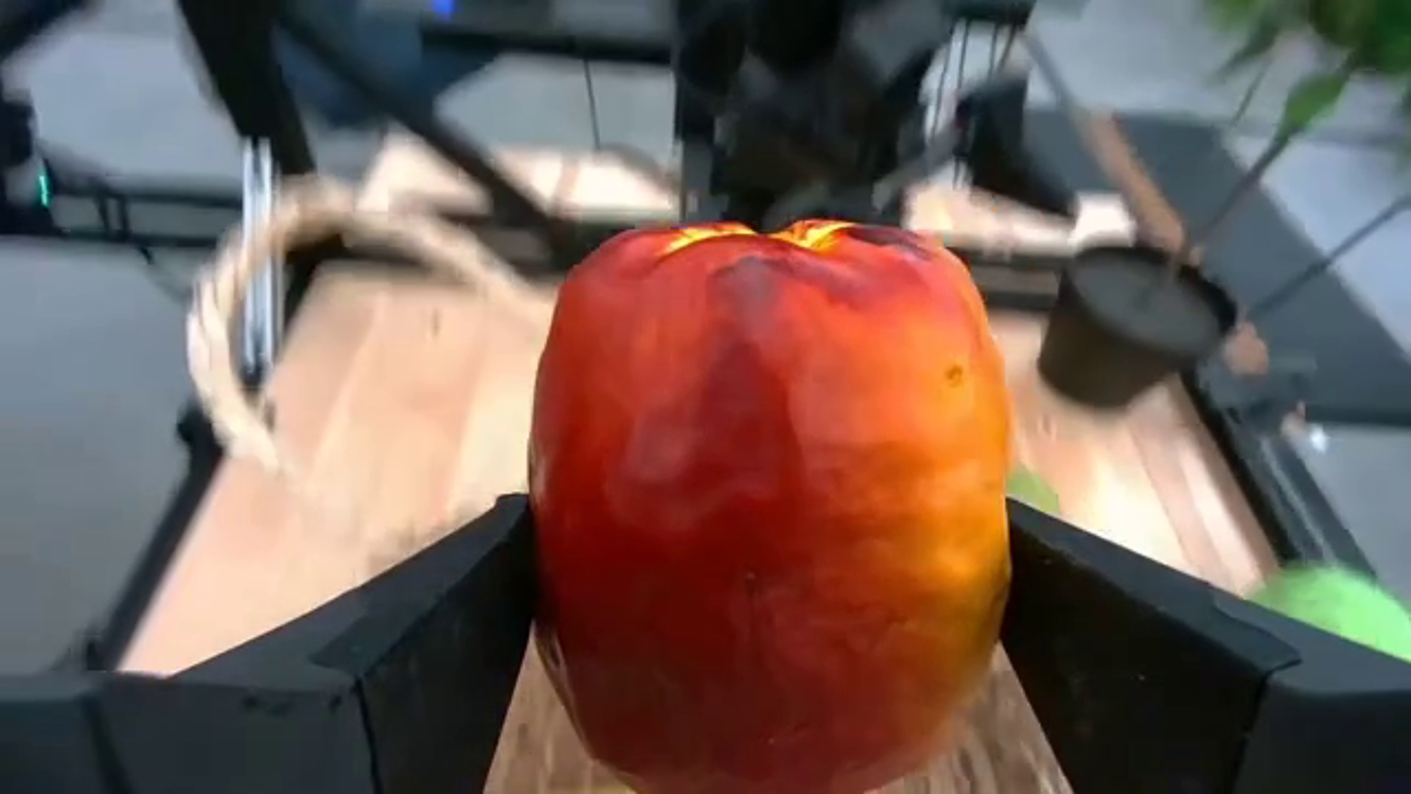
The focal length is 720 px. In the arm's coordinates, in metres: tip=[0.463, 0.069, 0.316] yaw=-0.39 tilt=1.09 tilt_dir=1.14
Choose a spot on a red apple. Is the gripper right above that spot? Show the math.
Red apple: pixel (768, 477)
Going straight down, the gripper lands at: (768, 522)
Offset right in the image: about -0.006 m
Offset up in the image: about -0.014 m (as if seen from straight overhead; perspective puts the point's pixel above the landing spot)
Image right, in the arm's axes = (cos(yaw), sin(yaw)) = (cos(-0.39), sin(-0.39)) = (0.925, -0.380)
Image up, in the arm's axes = (-sin(yaw), cos(yaw)) = (0.380, 0.925)
Move = offset right * image right + offset up * image up = -0.006 * (0.925, -0.380) + (-0.014) * (0.380, 0.925) = (-0.011, -0.011) m
Goal = tip + move = (0.463, 0.069) + (-0.011, -0.011) = (0.452, 0.058) m
Length of the move = sqrt((-0.011)^2 + (-0.011)^2) = 0.016 m
Lined up (within 0.02 m)? 0.016 < 0.02, so yes
